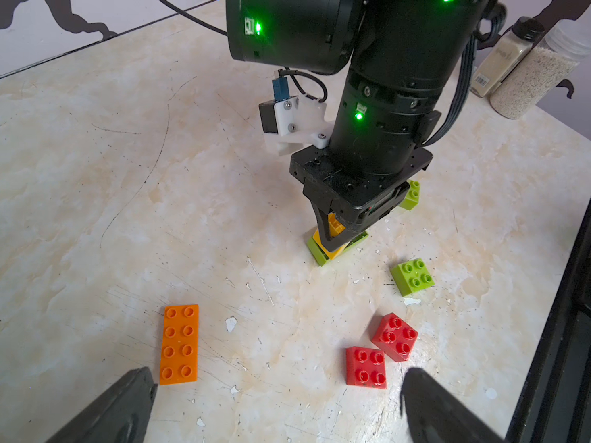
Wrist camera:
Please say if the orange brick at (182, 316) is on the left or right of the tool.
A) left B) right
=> A
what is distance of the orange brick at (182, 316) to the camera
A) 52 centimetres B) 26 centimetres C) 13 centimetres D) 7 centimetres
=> B
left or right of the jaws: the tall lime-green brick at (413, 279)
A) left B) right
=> B
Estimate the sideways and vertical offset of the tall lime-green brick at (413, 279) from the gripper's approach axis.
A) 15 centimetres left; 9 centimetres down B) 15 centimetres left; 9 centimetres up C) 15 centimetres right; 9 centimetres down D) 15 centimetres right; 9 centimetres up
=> C
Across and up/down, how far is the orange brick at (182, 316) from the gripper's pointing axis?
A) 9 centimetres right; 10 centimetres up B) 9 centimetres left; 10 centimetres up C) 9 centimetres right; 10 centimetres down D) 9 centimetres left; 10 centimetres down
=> D
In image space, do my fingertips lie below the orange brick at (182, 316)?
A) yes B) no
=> A
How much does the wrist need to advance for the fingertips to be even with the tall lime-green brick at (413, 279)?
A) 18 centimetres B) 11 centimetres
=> A
